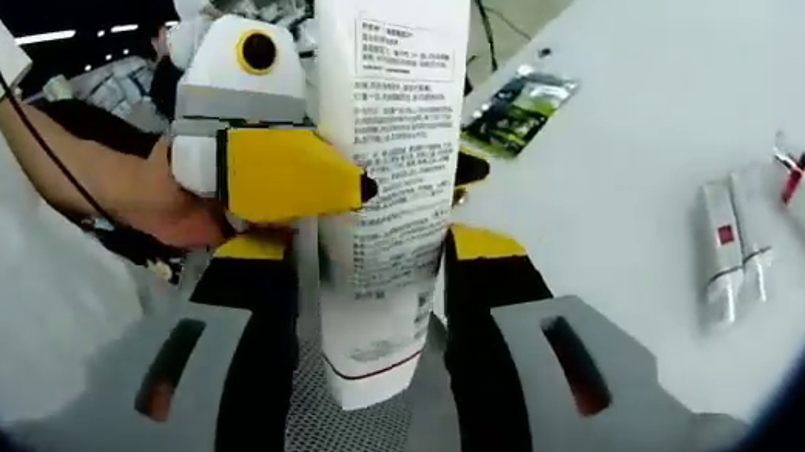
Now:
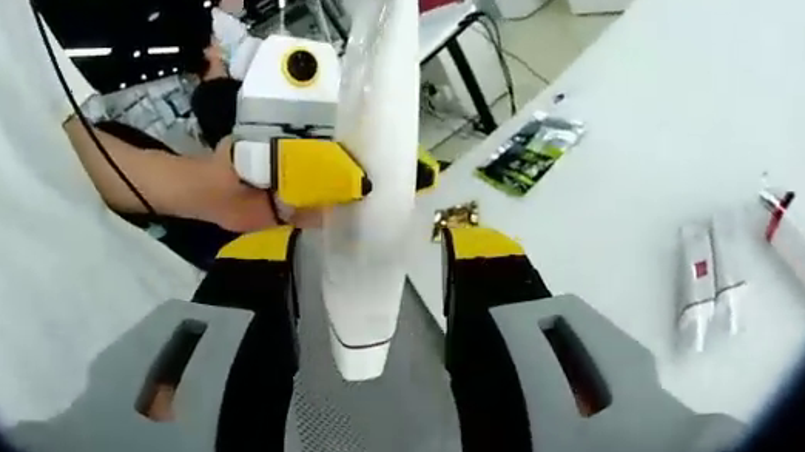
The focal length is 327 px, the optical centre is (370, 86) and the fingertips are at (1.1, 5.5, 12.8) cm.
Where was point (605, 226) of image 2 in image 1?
[612, 188]
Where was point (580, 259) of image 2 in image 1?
[589, 227]
